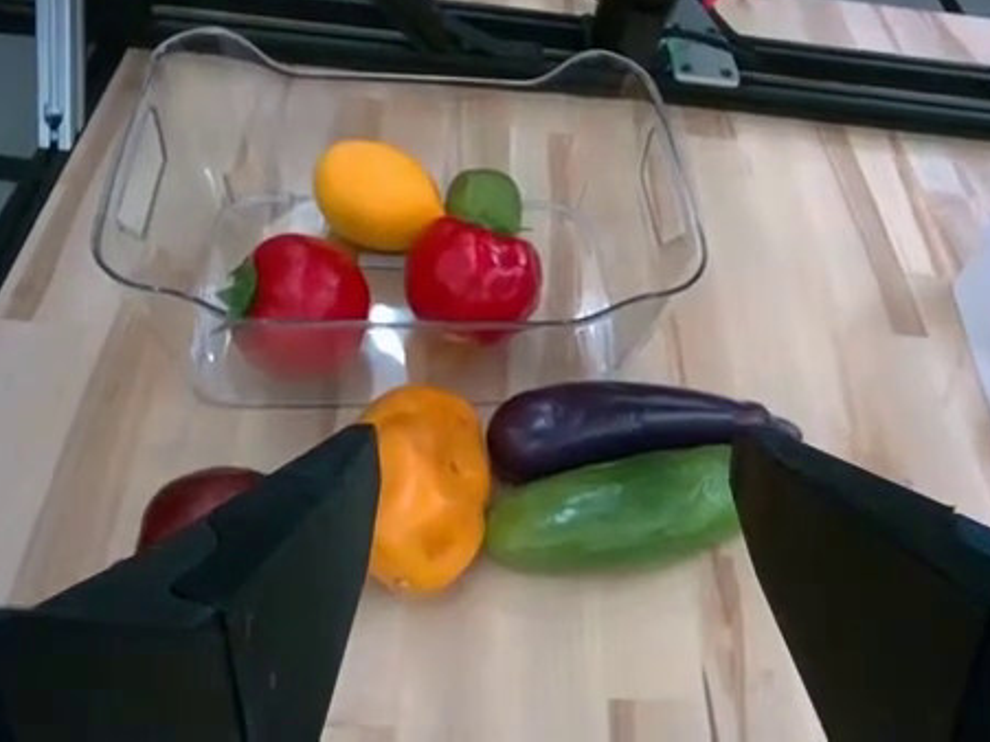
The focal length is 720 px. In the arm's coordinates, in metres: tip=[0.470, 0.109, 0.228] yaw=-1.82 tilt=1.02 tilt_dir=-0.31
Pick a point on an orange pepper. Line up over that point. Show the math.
Orange pepper: pixel (424, 486)
Spot straight below the gripper: (478, 726)
Gap right in the image ≈ -0.026 m
Gap up in the image ≈ 0.075 m
Image right, in the arm's axes = (cos(yaw), sin(yaw)) = (cos(-1.82), sin(-1.82)) = (-0.247, -0.969)
Image up, in the arm's axes = (-sin(yaw), cos(yaw)) = (0.969, -0.247)
Move = gap right * image right + gap up * image up = -0.026 * (-0.247, -0.969) + 0.075 * (0.969, -0.247) = (0.079, 0.007) m
New position = tip + move = (0.470, 0.109) + (0.079, 0.007) = (0.549, 0.116) m
Length of the move = sqrt(0.079^2 + 0.007^2) = 0.079 m
Lined up before the move (within 0.02 m)? 0.079 >= 0.02, so no
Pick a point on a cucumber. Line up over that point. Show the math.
Cucumber: pixel (609, 508)
Spot straight below the gripper: (478, 726)
Gap right in the image ≈ 0.053 m
Gap up in the image ≈ 0.082 m
Image right, in the arm's axes = (cos(yaw), sin(yaw)) = (cos(-1.82), sin(-1.82)) = (-0.247, -0.969)
Image up, in the arm's axes = (-sin(yaw), cos(yaw)) = (0.969, -0.247)
Move = gap right * image right + gap up * image up = 0.053 * (-0.247, -0.969) + 0.082 * (0.969, -0.247) = (0.066, -0.072) m
New position = tip + move = (0.470, 0.109) + (0.066, -0.072) = (0.536, 0.037) m
Length of the move = sqrt(0.066^2 + (-0.072)^2) = 0.098 m
Lined up before the move (within 0.02 m)? 0.098 >= 0.02, so no
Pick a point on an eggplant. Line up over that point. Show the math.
Eggplant: pixel (620, 418)
Spot straight below the gripper: (478, 726)
Gap right in the image ≈ 0.063 m
Gap up in the image ≈ 0.127 m
Image right, in the arm's axes = (cos(yaw), sin(yaw)) = (cos(-1.82), sin(-1.82)) = (-0.247, -0.969)
Image up, in the arm's axes = (-sin(yaw), cos(yaw)) = (0.969, -0.247)
Move = gap right * image right + gap up * image up = 0.063 * (-0.247, -0.969) + 0.127 * (0.969, -0.247) = (0.108, -0.092) m
New position = tip + move = (0.470, 0.109) + (0.108, -0.092) = (0.578, 0.017) m
Length of the move = sqrt(0.108^2 + (-0.092)^2) = 0.142 m
Lined up before the move (within 0.02 m)? 0.142 >= 0.02, so no
